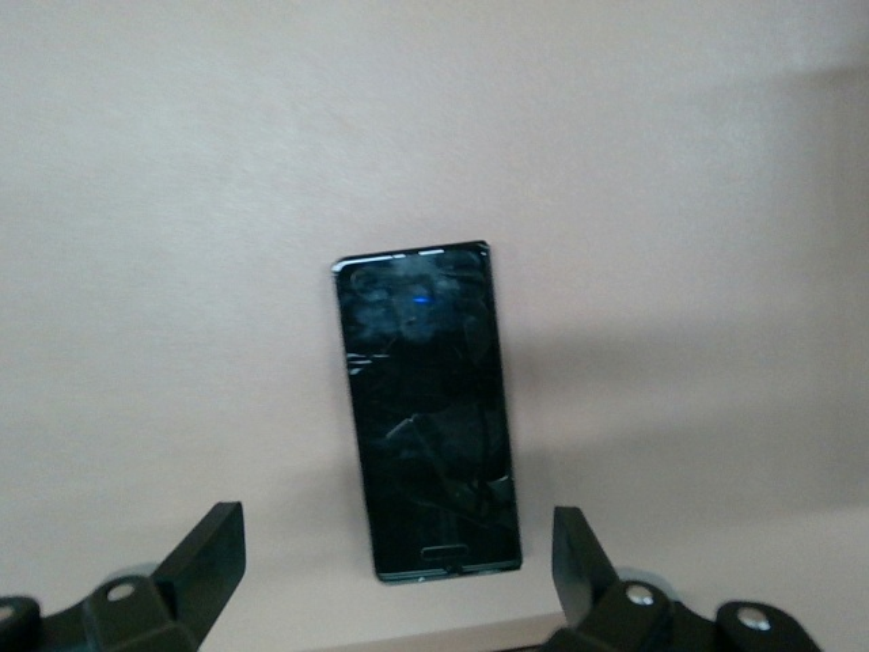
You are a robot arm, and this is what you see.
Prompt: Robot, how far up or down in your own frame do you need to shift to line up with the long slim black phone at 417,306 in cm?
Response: 6.0 cm up

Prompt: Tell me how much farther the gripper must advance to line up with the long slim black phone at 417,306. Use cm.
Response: 8.3 cm

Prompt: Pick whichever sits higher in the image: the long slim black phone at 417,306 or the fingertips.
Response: the long slim black phone at 417,306

